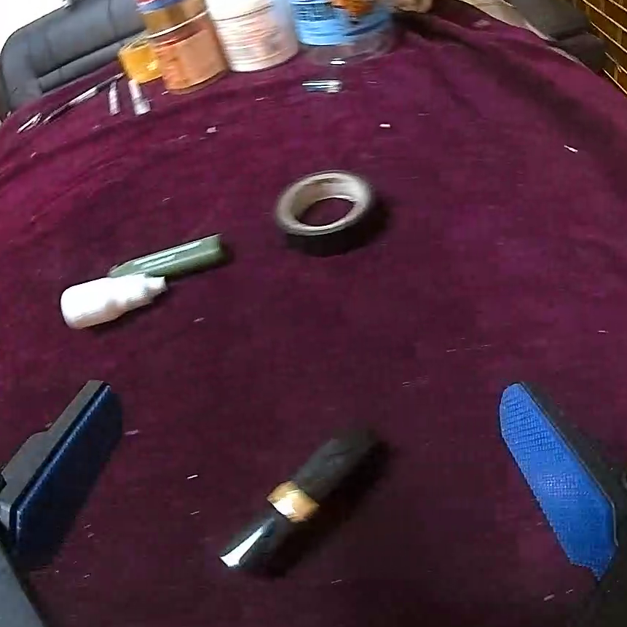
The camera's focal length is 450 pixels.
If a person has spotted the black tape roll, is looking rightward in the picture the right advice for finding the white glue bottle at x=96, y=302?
no
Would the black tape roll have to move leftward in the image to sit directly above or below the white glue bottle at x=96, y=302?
yes
